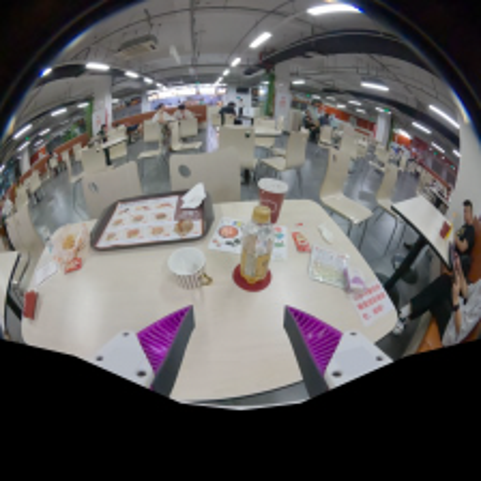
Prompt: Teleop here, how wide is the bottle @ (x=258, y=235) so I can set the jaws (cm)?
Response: 5.2cm.

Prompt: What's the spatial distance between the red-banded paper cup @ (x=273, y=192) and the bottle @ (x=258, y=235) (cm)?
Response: 22.3cm.

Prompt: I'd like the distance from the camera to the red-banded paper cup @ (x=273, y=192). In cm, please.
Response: 50.7cm.

